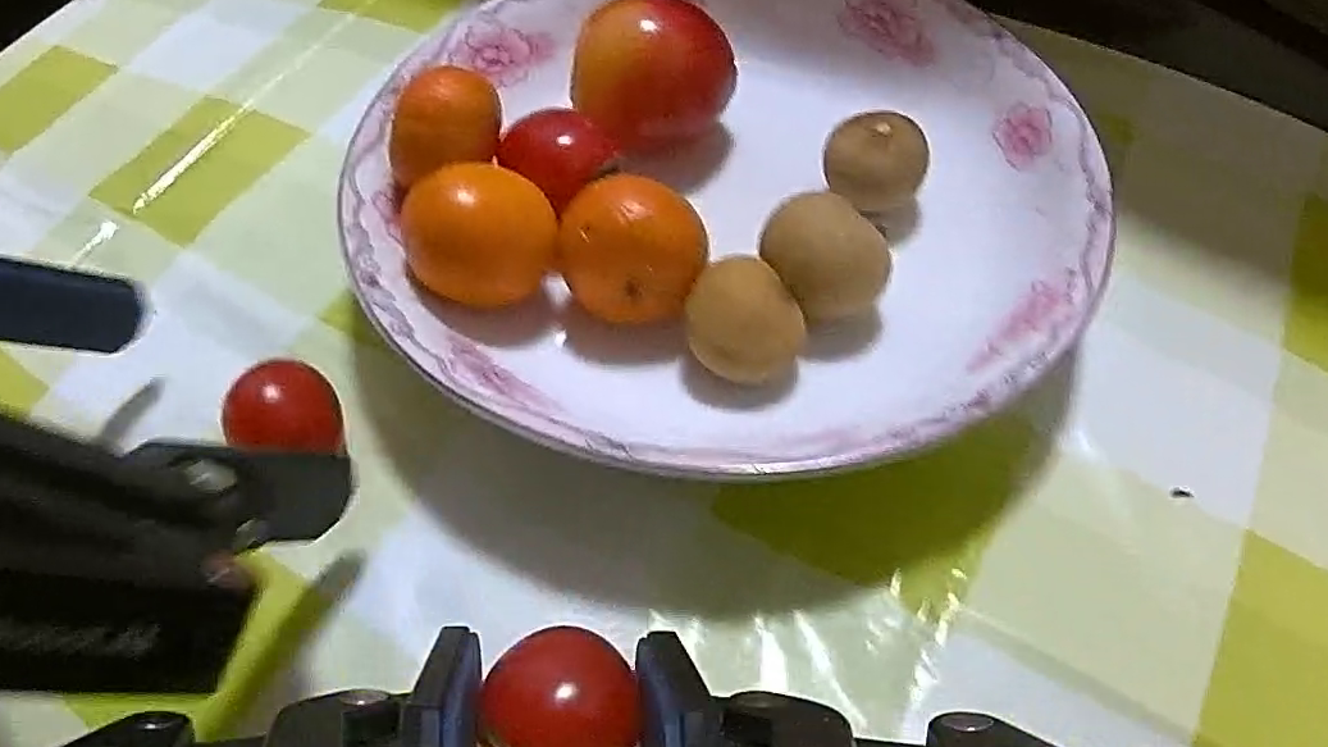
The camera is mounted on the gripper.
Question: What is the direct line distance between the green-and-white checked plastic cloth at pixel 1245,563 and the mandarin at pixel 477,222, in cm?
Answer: Roughly 19 centimeters.

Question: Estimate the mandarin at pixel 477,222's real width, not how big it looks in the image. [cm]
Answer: Roughly 3 centimeters.

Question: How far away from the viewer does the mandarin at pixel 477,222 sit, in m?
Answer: Roughly 0.20 meters.

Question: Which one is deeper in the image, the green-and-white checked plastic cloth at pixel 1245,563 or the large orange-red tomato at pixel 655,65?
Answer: The large orange-red tomato.

